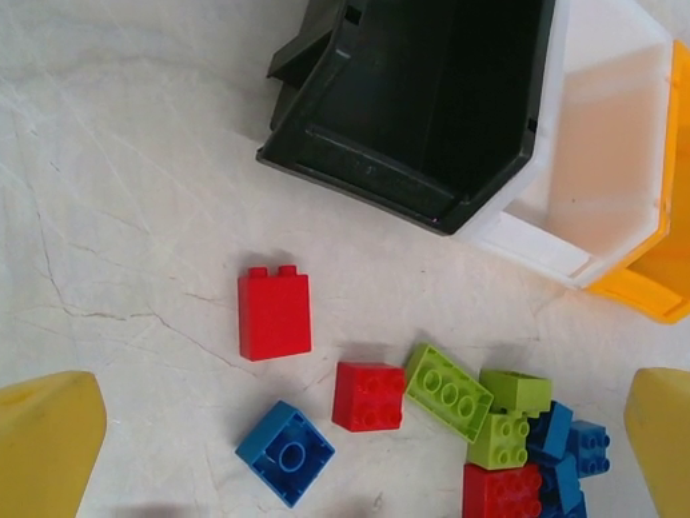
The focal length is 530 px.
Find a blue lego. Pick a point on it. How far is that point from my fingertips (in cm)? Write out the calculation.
Where the fingertips would meet: at (363, 397), depth ≈ 9.3 cm
Blue lego: at (284, 450), depth ≈ 24.8 cm
Ahead = object depth - fingertip depth = 24.8 - 9.3 = 15.5 cm
Right of the fingertips ≈ -3.6 cm
Down from the fingertips ≈ 8.4 cm
Straight-line distance = √(ahead² + right² + down²) = √(15.5² + (-3.6)² + 8.4²) = 18.0 cm
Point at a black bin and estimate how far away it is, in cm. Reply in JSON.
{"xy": [413, 67], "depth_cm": 32.8}
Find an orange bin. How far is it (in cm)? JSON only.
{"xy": [679, 271], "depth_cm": 41.2}
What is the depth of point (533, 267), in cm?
33.0
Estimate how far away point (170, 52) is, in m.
0.249
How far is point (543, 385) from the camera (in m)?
0.324
